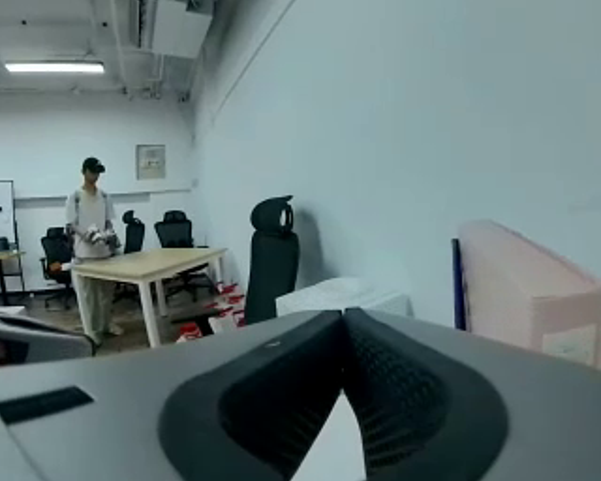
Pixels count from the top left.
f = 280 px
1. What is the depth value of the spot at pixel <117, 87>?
Around 403.3 centimeters.
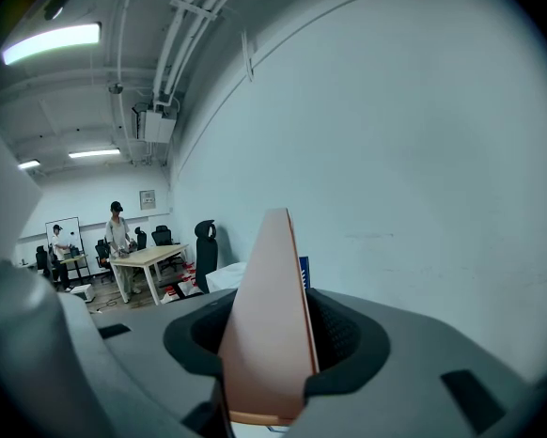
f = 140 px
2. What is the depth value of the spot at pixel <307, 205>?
Around 58.3 centimeters.
